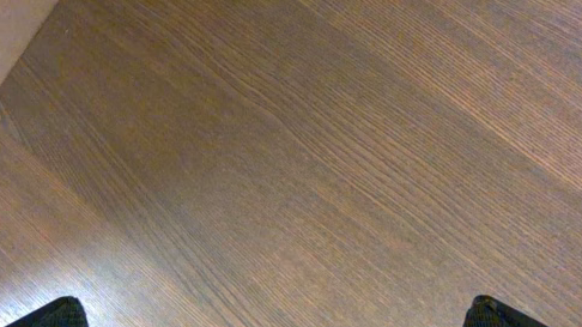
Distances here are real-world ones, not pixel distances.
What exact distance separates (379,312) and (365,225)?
75mm

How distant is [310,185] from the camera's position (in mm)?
355

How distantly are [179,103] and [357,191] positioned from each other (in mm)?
193

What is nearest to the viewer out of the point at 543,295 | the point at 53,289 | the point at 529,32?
the point at 543,295

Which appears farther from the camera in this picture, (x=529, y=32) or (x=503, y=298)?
(x=529, y=32)

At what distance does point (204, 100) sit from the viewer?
38.0cm

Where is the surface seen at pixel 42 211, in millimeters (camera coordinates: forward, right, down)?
(394, -259, 50)

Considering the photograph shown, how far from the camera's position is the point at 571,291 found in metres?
0.314

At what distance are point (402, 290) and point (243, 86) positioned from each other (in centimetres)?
23.5

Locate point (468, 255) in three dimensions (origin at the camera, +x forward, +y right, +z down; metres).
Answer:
(0.328, 0.150, 0.078)

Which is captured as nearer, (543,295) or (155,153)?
(543,295)

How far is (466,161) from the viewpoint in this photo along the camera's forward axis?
0.337 meters

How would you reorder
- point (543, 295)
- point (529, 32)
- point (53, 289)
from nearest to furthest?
point (543, 295), point (529, 32), point (53, 289)

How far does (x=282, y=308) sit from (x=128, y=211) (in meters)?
0.177

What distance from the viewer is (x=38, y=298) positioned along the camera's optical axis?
15.11 inches

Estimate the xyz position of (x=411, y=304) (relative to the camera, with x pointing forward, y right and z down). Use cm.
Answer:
(33.0, 10.3, 12.1)

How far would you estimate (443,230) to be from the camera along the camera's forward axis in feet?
1.094

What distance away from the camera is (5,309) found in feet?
1.274

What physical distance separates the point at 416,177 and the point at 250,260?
16.6 centimetres

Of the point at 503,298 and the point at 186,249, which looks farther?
the point at 186,249

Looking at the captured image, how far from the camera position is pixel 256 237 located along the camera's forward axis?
35.7 centimetres

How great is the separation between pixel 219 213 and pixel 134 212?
8.8cm

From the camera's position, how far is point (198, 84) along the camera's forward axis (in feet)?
1.256
